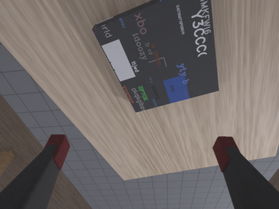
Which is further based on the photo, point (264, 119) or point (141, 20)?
point (264, 119)

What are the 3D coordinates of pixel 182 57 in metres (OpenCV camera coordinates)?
(0.058, -0.064, 0.230)

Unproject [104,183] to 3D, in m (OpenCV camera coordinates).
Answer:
(-0.111, 0.247, 0.530)

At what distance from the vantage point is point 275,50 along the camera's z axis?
0.246 m

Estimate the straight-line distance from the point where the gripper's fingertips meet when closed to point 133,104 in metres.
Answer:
0.178

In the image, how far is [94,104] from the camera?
1.048ft

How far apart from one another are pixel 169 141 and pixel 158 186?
231 mm

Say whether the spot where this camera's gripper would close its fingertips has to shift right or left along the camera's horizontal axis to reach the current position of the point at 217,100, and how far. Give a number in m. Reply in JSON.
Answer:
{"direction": "right", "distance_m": 0.140}

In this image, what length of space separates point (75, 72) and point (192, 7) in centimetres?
19.2

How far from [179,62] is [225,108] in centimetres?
15.2

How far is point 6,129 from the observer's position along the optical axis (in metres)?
1.519

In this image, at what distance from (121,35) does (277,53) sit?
0.751 feet

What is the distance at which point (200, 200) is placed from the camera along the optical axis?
604 millimetres

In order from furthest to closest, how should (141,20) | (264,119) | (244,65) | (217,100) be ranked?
(264,119), (217,100), (244,65), (141,20)

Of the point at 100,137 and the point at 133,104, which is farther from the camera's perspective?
the point at 100,137

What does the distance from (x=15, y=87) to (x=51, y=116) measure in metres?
0.081

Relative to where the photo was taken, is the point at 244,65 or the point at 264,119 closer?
the point at 244,65

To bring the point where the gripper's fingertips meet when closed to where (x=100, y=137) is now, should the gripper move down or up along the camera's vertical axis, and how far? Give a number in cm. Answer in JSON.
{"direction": "down", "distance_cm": 5.2}

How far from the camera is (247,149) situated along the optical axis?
1.317ft

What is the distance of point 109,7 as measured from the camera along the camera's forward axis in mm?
214

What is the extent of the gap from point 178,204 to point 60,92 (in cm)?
59.0

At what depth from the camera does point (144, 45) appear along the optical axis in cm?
22.0

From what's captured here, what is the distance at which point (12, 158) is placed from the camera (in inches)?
71.60

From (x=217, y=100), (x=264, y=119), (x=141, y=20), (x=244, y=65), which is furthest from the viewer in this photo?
(x=264, y=119)

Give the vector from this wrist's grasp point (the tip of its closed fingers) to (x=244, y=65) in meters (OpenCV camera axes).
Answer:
(0.161, -0.085, 0.153)

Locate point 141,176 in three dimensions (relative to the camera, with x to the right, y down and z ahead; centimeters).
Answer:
(0.7, 21.3, 49.7)

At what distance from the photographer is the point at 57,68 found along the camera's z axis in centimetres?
27.1
